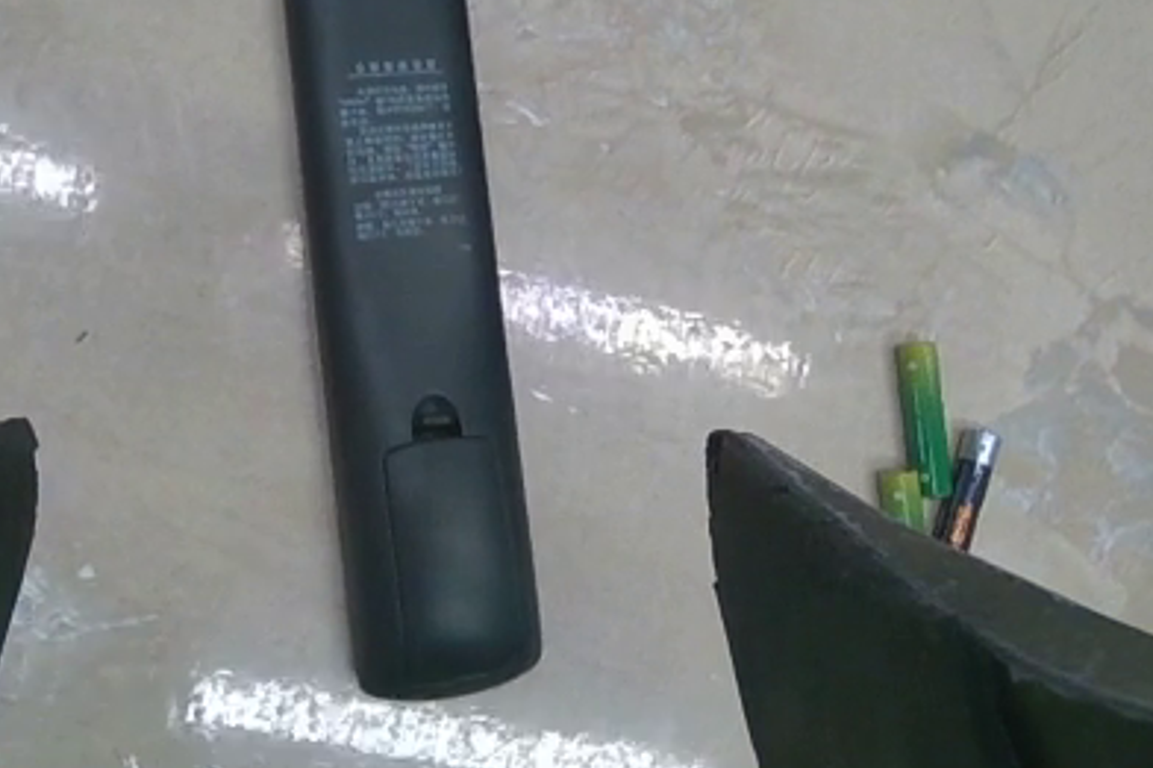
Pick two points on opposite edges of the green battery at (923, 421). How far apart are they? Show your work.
True size ≈ 4.3 cm
Edges: (914, 341), (933, 496)
Size in the image = √((933 − 914)² + (496 − 341)²) = 156 px
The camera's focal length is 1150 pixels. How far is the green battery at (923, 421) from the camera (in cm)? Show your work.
Distance from the camera = focal length × true size ÷ size in the image = 1150 × 4.3 ÷ 156 = 31.7 cm
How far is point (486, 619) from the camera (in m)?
0.27
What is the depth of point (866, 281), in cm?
32.6
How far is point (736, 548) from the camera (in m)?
0.13
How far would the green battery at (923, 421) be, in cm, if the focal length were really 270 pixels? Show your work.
Distance from the camera = focal length × true size ÷ size in the image = 270 × 4.3 ÷ 156 = 7.4 cm
